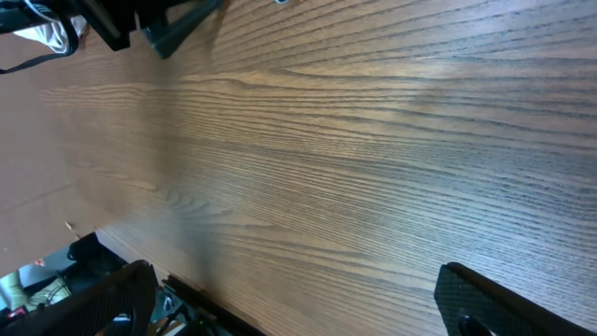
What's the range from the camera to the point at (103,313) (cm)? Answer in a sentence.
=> The camera is separated from the point at (103,313) by 7.0 cm.
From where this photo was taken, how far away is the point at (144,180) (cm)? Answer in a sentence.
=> From where the picture was taken, the point at (144,180) is about 51.3 cm away.
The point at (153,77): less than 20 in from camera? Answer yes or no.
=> yes
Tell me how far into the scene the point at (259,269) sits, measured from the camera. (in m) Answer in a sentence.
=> The camera sees the point at (259,269) at a depth of 0.389 m.
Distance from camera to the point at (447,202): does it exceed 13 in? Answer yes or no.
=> no
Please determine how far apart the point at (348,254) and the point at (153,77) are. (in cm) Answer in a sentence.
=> In the real scene, the point at (348,254) and the point at (153,77) are separated by 31.9 cm, point to point.
